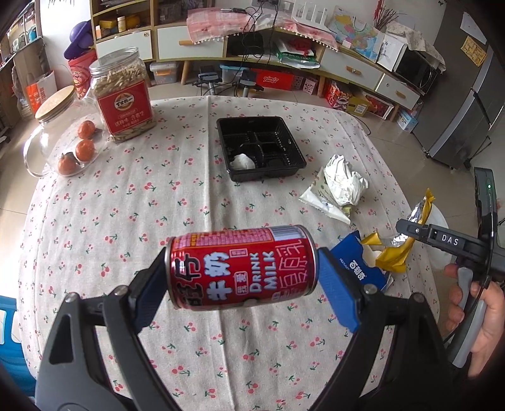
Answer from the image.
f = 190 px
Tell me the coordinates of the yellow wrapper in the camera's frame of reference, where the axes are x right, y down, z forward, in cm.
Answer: [18.9, 7.8, 18.7]
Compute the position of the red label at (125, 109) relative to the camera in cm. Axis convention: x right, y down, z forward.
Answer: [-18.7, -14.1, 24.1]
